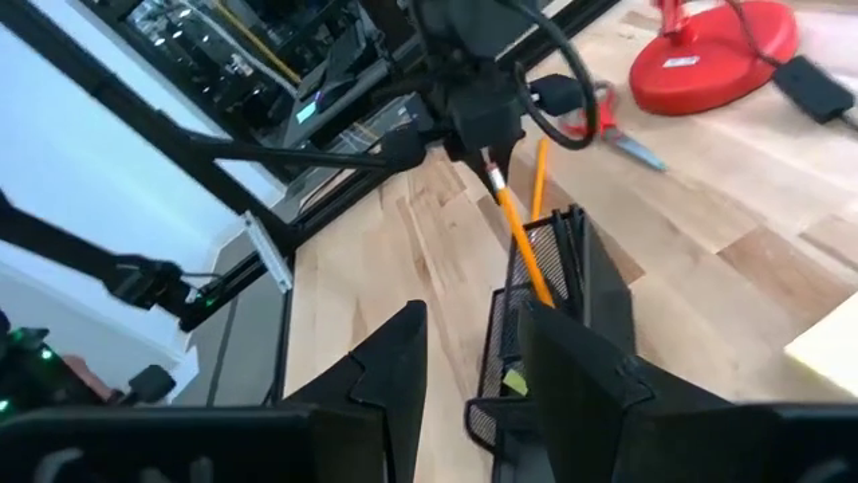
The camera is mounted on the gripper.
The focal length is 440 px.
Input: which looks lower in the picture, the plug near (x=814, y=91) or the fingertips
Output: In the picture, the fingertips appear lower than the plug near (x=814, y=91).
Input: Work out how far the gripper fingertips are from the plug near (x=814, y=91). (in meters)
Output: Distance is 0.393 meters.
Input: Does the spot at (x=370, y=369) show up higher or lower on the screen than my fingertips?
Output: The spot at (x=370, y=369) is lower in the picture.
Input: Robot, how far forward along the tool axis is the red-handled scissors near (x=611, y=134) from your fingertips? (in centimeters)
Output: 39.3 centimeters from the fingertips.
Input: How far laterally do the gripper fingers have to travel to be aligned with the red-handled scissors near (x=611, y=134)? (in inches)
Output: I'd say 7.1 inches to the right.
